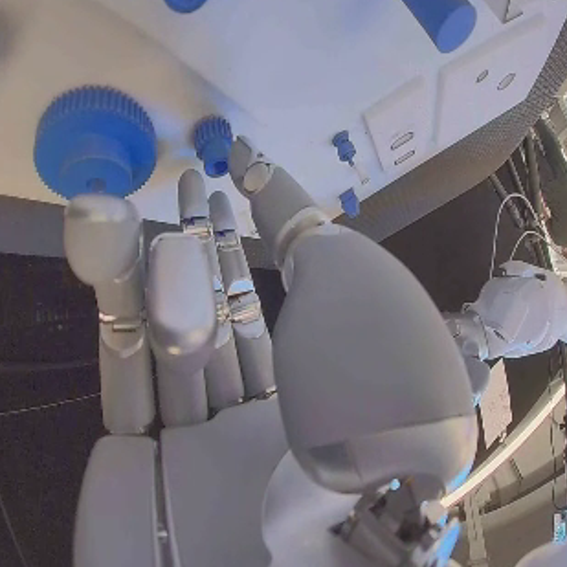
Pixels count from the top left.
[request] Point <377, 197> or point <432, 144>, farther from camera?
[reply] point <377, 197>
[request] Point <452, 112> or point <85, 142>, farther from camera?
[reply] point <452, 112>
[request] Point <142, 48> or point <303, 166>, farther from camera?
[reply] point <303, 166>
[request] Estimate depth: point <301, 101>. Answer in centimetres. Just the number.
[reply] 12.5
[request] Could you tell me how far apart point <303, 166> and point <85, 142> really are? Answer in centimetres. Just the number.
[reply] 15.8
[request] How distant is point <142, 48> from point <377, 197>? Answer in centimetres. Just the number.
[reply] 32.9
